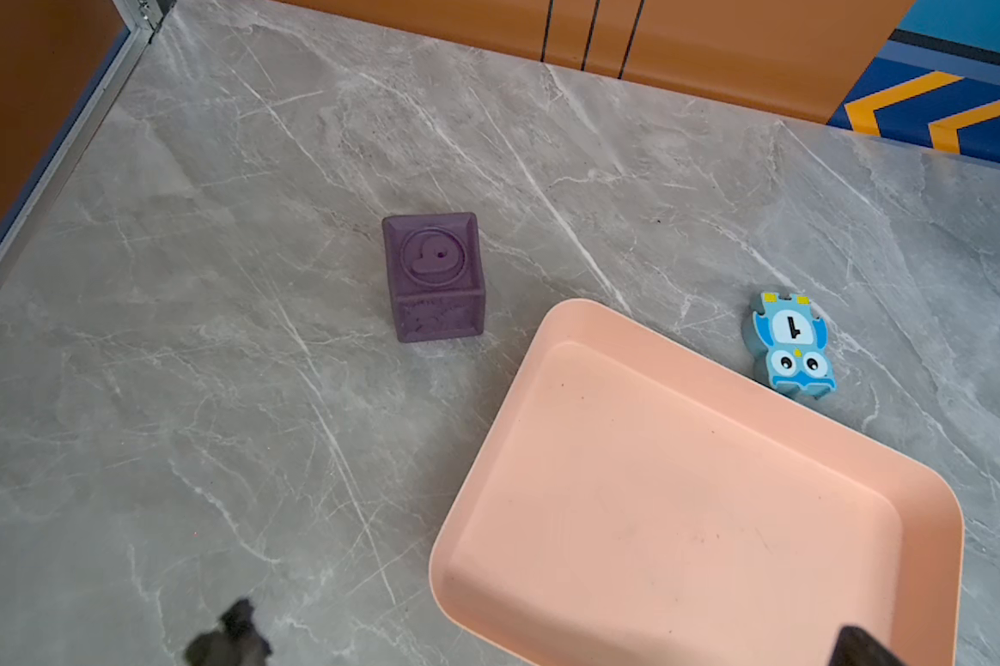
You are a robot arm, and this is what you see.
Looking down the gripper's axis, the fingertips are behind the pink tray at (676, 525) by 0.197 m.
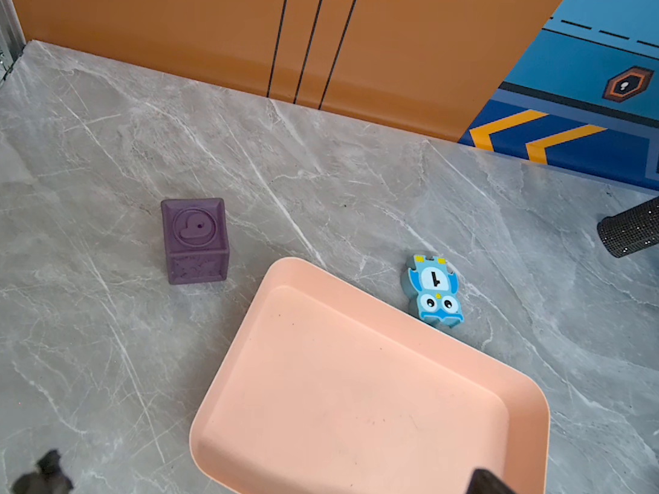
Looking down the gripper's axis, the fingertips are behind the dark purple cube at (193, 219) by 0.273 m.
